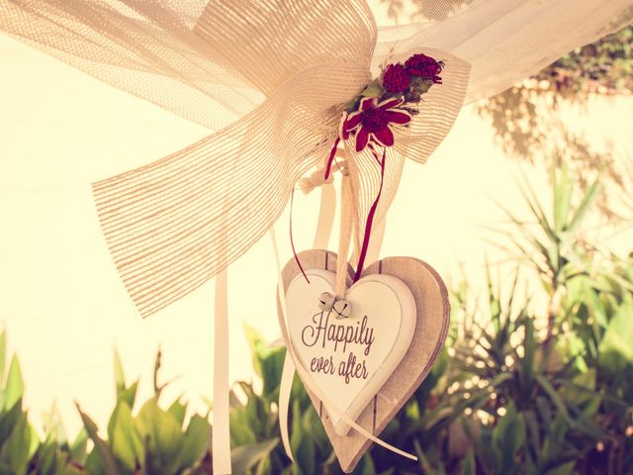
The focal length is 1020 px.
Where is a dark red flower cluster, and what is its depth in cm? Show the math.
Position in the image: (411, 72)
Edges: (383, 82), (443, 63)
Size in pixels = sqrt((443 - 383)**2 + (82 - 63)**2) = 63 px
Actual size ~ 5.0 cm
Depth = focal length * actual size / size in pixels = 1020 * 5.0 / 63 = 81.0 cm
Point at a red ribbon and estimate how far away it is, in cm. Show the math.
Position in the image: (370, 217)
Edges: (356, 281), (384, 147)
Size in pixels = sqrt((384 - 356)**2 + (281 - 147)**2) = 137 px
Actual size ~ 11.1 cm
Depth = focal length * actual size / size in pixels = 1020 * 11.1 / 137 = 82.6 cm
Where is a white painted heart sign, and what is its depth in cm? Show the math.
Position in the image: (351, 338)
Edges: (333, 273), (347, 431)
Size in pixels = sqrt((347 - 333)**2 + (431 - 273)**2) = 159 px
Actual size ~ 13.3 cm
Depth = focal length * actual size / size in pixels = 1020 * 13.3 / 159 = 85.3 cm
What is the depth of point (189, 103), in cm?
97.4
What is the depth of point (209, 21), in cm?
73.7
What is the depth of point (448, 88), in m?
0.888
